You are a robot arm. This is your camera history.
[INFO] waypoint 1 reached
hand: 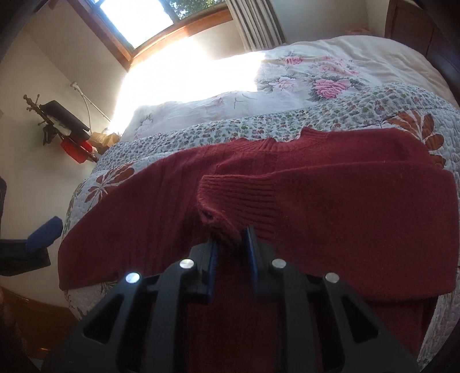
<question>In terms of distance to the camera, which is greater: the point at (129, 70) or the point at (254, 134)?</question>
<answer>That would be the point at (129, 70).</answer>
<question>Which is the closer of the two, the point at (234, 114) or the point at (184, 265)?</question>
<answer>The point at (184, 265) is nearer.</answer>
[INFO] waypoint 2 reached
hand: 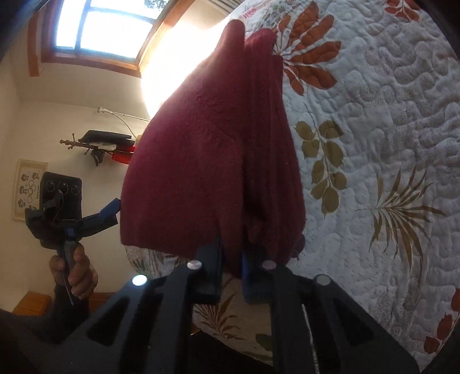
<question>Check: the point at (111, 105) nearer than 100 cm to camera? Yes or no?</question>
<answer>No</answer>
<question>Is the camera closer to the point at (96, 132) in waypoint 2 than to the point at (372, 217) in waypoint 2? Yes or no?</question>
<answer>No</answer>
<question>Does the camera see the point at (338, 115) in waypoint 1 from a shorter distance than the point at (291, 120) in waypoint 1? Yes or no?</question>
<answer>Yes</answer>
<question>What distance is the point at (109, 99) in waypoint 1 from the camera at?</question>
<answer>Approximately 173.5 cm.</answer>
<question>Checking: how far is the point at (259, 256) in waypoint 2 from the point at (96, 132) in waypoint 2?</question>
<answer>I'd say 241.1 cm.</answer>
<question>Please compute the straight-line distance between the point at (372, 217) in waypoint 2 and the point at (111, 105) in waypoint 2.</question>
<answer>Around 304.0 cm.</answer>
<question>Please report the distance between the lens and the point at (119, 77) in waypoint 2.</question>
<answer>160.1 cm.</answer>
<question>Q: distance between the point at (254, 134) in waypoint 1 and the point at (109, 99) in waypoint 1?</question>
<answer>roughly 244.8 cm</answer>
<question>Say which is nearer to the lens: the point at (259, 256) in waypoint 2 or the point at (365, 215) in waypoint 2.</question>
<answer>Pretty sure it's the point at (259, 256) in waypoint 2.</answer>
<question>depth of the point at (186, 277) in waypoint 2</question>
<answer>It's roughly 6.7 cm from the lens.</answer>
